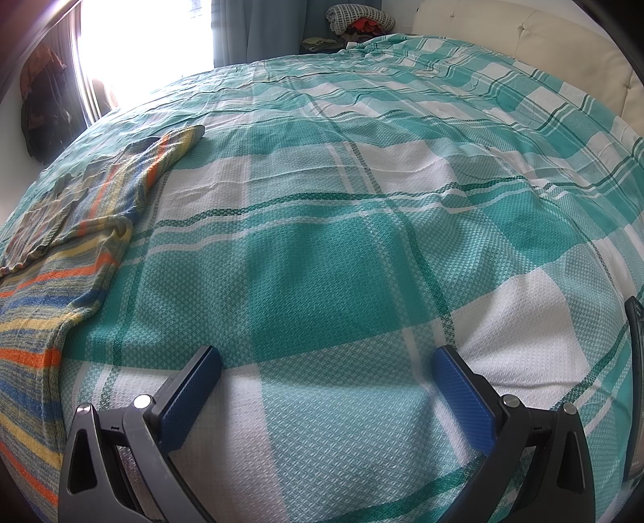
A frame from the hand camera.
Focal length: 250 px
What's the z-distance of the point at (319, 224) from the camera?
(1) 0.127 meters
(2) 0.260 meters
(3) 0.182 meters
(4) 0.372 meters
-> (1) 0.127 meters
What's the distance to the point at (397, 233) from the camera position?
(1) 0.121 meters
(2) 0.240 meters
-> (1) 0.121 meters
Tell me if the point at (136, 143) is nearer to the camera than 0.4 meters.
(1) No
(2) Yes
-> (2) Yes
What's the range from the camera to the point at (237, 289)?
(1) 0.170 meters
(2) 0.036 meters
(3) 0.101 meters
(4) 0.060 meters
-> (3) 0.101 meters
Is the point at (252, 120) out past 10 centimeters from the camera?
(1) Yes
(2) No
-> (1) Yes
